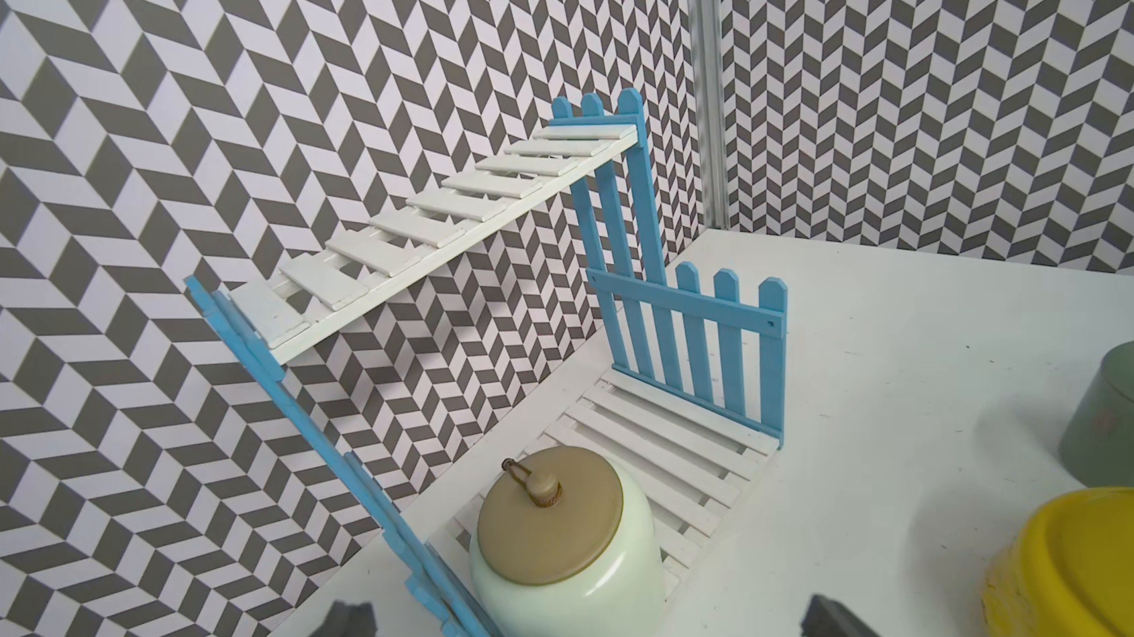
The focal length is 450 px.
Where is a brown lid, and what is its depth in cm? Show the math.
Location: (552, 505)
Opposite edges: (477, 536), (621, 495)
Apparent size = sqrt((621 - 477)^2 + (536 - 495)^2) = 150 px
True size: about 9.7 cm
Distance = focal length * true size / apparent size = 450 * 9.7 / 150 = 29.1 cm
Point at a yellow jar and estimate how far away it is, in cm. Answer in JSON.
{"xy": [1080, 581], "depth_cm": 22.5}
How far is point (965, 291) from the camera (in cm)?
52.2
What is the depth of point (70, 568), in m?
0.322
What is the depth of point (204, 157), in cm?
32.3
